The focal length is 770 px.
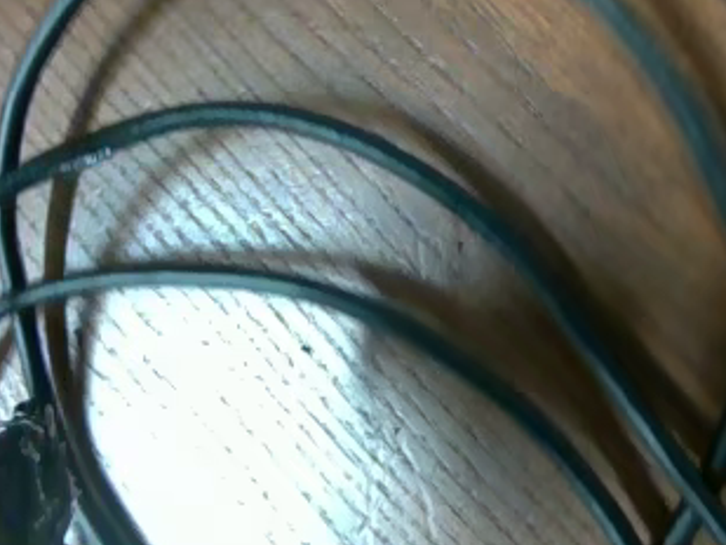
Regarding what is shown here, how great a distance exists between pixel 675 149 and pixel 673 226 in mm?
13

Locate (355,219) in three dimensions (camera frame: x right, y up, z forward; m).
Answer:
(-0.001, 0.010, 0.138)

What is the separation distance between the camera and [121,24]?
149 millimetres

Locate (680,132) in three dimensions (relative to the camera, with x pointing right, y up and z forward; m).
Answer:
(0.052, 0.023, 0.120)

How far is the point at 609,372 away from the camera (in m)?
0.126

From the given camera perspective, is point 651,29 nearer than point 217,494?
Yes

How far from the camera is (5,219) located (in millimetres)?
160

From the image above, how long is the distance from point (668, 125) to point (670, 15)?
0.018 meters

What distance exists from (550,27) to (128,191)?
8.6 centimetres

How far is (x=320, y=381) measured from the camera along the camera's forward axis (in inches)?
5.63

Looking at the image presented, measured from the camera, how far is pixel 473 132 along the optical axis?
0.131m

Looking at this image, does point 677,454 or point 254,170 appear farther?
point 254,170

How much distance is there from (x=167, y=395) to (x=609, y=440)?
83 mm

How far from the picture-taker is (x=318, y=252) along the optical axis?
0.463 feet

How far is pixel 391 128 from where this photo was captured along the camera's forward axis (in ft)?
0.443

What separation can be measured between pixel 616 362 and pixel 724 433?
0.067 feet

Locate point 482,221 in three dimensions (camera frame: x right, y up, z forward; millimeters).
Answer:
(21, 9, 131)

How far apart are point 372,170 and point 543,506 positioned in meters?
0.066

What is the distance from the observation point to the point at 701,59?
11.8 cm

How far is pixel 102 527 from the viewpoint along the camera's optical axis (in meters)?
0.159

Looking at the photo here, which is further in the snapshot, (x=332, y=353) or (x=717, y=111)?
(x=332, y=353)
